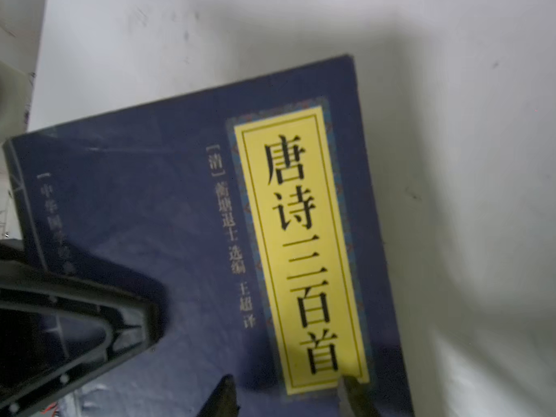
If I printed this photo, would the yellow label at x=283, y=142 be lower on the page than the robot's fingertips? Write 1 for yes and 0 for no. 0
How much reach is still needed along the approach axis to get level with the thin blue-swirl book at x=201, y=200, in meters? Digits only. 0.027
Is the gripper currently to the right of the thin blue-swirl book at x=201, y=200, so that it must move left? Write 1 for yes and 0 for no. 1
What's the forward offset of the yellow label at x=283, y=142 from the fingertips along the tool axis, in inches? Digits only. 1.2
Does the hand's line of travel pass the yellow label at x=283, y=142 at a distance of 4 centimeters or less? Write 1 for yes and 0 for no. 0
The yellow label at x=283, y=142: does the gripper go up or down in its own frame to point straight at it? up
